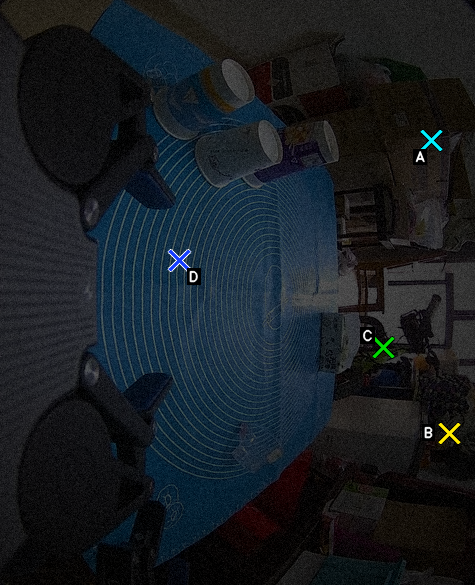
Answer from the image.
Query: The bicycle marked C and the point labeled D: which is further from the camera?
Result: the bicycle marked C
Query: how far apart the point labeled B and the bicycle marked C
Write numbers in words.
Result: eighty-four centimetres
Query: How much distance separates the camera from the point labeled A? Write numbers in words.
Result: fifty-seven centimetres
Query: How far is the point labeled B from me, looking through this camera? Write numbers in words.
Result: one hundred twenty centimetres
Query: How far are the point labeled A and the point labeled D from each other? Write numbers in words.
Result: eighty-four centimetres
